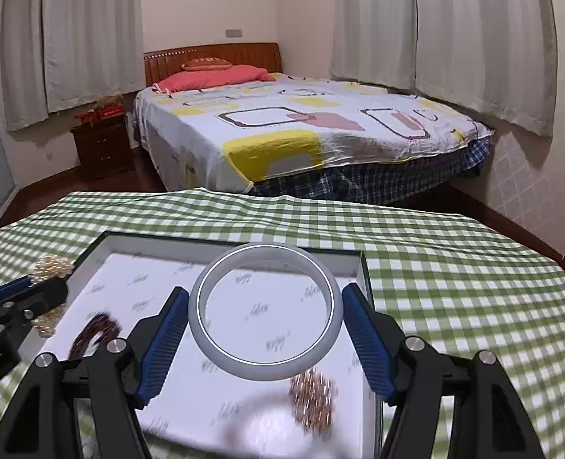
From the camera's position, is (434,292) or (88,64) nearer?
(434,292)

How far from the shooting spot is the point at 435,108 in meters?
1.117

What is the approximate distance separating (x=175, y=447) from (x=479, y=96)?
5.382ft

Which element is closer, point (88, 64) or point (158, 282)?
point (158, 282)

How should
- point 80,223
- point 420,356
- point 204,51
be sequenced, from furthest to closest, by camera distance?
1. point 204,51
2. point 80,223
3. point 420,356

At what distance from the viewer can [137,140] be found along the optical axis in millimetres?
2107

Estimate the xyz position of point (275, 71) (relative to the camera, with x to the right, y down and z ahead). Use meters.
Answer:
(-0.046, -1.663, 2.521)

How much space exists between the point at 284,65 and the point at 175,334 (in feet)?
9.677

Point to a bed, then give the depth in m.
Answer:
[308,131], 0.571 m

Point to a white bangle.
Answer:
[202, 318]

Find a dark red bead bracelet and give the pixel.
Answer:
[89, 334]

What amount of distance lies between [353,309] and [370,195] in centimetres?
69.2

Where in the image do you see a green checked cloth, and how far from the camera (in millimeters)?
(472, 282), 282 millimeters

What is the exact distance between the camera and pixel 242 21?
6.975 feet

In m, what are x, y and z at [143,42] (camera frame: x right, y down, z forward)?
(-1.135, -1.566, 1.647)

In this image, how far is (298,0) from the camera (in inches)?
74.83

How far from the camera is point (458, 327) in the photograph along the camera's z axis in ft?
0.758

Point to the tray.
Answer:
(228, 244)

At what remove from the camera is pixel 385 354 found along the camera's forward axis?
7.5cm

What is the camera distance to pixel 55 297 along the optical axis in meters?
0.116

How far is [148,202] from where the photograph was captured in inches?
17.51

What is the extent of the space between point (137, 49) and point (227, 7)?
1016 mm
